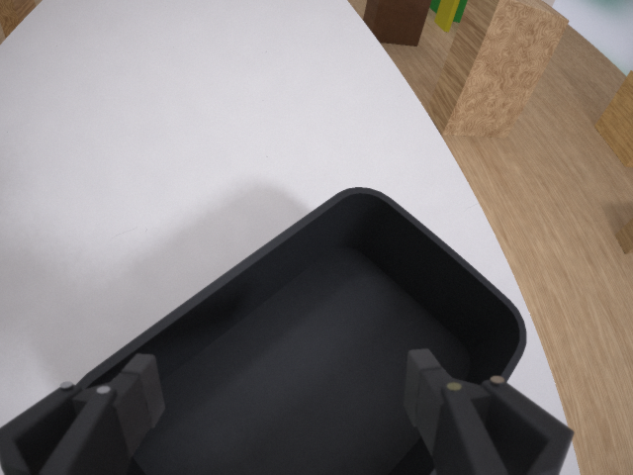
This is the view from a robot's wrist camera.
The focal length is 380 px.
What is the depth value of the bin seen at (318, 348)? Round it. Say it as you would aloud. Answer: Twenty-three centimetres.
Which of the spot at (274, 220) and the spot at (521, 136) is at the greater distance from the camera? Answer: The spot at (521, 136).
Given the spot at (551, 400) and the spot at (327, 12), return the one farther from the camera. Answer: The spot at (327, 12).
